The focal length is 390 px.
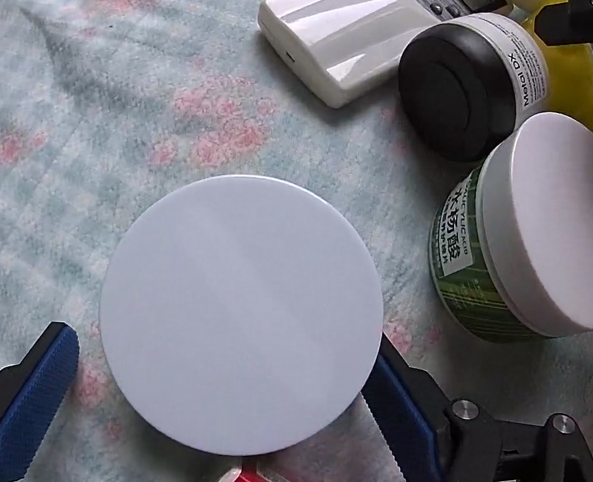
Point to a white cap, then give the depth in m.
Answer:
(539,230), 0.091 m

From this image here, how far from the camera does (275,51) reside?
6.14 inches

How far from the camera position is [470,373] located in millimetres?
130

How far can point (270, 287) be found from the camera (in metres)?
0.088

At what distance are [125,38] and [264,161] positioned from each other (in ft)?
0.302

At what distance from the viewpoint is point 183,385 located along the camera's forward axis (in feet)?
0.264

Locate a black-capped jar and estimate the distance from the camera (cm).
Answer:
(463,91), 12.1 cm

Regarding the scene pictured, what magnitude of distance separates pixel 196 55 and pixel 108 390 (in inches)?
5.45

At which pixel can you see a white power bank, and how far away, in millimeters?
(336, 35), 144 millimeters

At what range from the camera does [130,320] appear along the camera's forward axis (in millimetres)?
82

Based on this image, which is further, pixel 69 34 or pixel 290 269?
pixel 69 34

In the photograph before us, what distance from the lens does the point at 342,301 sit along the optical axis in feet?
0.296

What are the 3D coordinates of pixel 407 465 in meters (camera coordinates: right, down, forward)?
(0.029, 0.052, 0.079)

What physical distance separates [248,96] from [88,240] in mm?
84

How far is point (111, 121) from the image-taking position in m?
0.139

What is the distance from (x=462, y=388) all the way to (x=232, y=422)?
91 mm

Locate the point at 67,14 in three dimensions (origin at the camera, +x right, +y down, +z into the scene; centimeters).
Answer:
(-11.3, -11.9, 15.2)

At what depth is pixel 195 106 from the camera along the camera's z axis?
145 millimetres

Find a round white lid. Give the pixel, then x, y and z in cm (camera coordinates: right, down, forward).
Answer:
(242, 316), at (-1.2, 1.7, 8.6)

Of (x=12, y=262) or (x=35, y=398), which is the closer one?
(x=35, y=398)

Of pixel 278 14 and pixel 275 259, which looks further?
pixel 278 14
